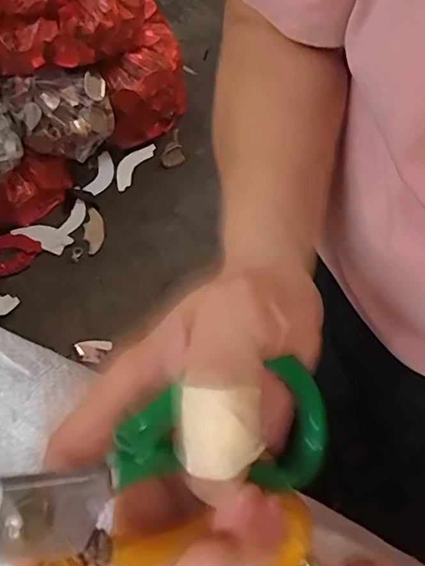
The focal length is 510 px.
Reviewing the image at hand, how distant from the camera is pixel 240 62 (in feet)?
0.915

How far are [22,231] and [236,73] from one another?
2.805 feet

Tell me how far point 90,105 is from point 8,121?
6.09 inches

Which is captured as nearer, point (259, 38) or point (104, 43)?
point (259, 38)

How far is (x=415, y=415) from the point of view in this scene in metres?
0.330

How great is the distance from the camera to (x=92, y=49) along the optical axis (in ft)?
3.104

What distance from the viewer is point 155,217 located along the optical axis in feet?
3.559

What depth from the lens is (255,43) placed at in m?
0.278

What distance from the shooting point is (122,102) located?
1.044m

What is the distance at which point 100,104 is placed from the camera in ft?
3.251

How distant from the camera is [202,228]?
3.599 feet

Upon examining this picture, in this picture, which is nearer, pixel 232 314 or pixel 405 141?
pixel 232 314

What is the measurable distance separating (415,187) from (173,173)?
0.946 metres

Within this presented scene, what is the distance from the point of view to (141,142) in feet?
3.692

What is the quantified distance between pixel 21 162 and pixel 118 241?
0.805ft

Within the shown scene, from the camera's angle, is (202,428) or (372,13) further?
(372,13)

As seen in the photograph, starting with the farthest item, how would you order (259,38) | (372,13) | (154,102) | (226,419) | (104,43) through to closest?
(154,102) → (104,43) → (259,38) → (372,13) → (226,419)

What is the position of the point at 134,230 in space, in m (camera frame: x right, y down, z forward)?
(-0.165, -0.113, 1.069)

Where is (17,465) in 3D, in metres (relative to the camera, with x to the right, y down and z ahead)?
(-0.082, 0.076, 0.219)

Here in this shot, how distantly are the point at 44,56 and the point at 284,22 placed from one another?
768 millimetres

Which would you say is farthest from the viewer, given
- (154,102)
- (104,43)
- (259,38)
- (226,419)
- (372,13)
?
(154,102)

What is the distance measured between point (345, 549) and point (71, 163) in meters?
1.016

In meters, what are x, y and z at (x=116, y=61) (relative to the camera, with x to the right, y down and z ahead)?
(-0.194, -0.450, 1.006)
